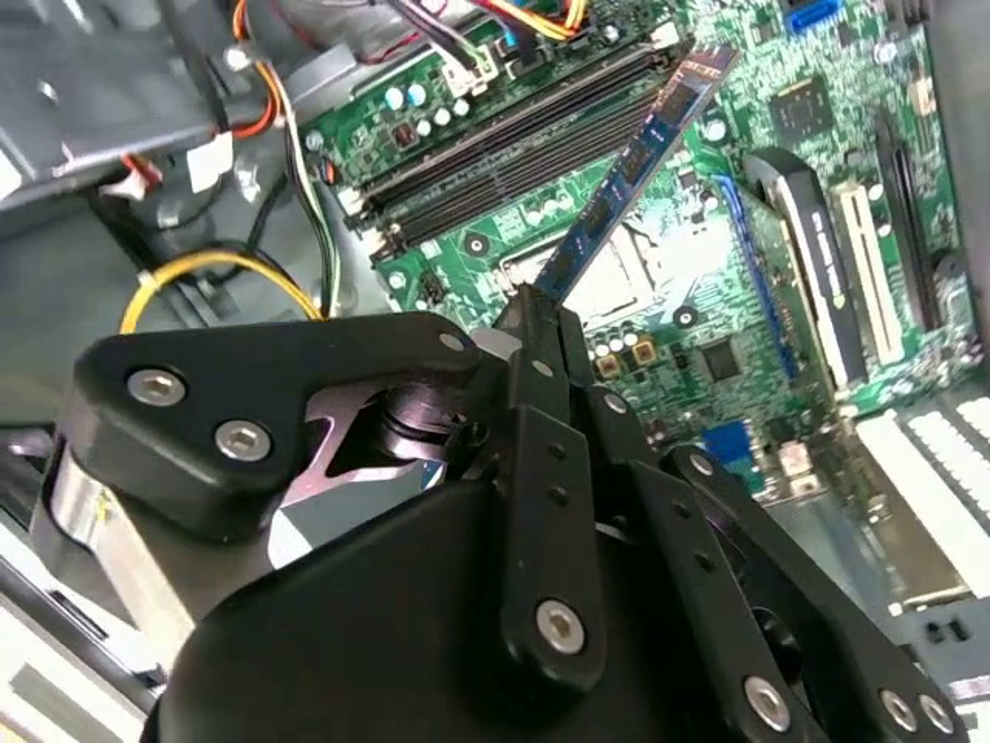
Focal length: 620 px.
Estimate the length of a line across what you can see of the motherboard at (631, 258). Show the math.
Physical size ≈ 25.4 cm
Opposite edges: (393, 300), (953, 202)
Size in the image = √((953 − 393)² + (300 − 202)²) = 569 px
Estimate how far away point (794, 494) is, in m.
0.30
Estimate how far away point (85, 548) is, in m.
0.08
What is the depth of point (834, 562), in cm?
25.4
